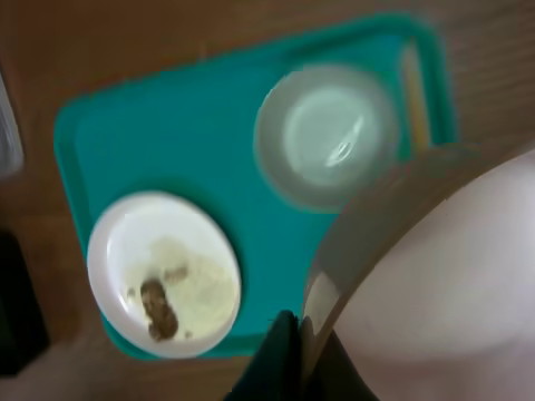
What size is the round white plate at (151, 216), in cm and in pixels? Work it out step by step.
True size ≈ 18.8 cm
Edge pixels: (103, 214), (226, 336)
Size in pixels = √((226 - 103)² + (336 - 214)²) = 173 px
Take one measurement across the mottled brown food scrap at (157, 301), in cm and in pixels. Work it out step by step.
True size ≈ 7.0 cm
Edge pixels: (152, 278), (166, 339)
Size in pixels = √((166 - 152)² + (339 - 278)²) = 63 px
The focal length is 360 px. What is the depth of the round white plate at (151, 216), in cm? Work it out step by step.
Distance from the camera = focal length · true size / size in pixels = 360 · 18.8 / 173 = 39.1 cm
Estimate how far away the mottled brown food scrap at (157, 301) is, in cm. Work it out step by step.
Distance from the camera = focal length · true size / size in pixels = 360 · 7.0 / 63 = 40.0 cm
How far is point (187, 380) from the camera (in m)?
0.43
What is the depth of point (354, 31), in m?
0.32
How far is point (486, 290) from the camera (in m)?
0.13
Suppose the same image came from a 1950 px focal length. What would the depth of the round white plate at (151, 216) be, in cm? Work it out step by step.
Distance from the camera = focal length · true size / size in pixels = 1950 · 18.8 / 173 = 211.9 cm
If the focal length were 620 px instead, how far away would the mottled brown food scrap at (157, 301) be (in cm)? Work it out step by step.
Distance from the camera = focal length · true size / size in pixels = 620 · 7.0 / 63 = 68.9 cm
